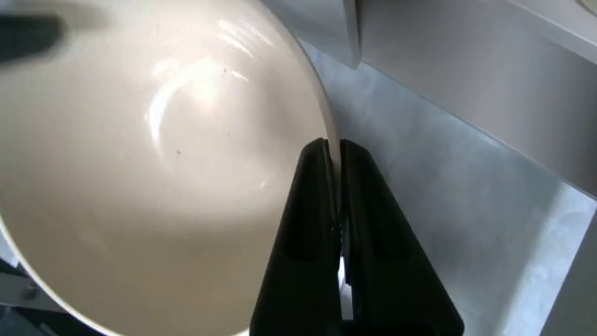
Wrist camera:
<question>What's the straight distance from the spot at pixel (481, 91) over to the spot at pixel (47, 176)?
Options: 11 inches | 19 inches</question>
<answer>19 inches</answer>
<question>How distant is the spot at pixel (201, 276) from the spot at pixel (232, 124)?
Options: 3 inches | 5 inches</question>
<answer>3 inches</answer>
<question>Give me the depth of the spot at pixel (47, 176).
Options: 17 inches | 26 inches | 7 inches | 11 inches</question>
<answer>7 inches</answer>
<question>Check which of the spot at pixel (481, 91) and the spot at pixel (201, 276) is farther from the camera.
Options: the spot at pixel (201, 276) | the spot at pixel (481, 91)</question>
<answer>the spot at pixel (481, 91)</answer>
